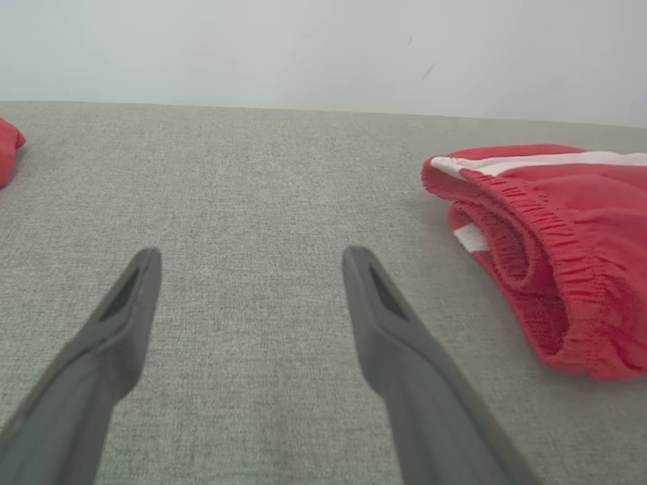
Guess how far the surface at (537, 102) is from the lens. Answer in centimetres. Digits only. 65.0
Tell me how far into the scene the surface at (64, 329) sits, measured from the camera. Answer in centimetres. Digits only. 17.4
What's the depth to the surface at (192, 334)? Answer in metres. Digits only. 0.184
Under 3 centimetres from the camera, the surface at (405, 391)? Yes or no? no
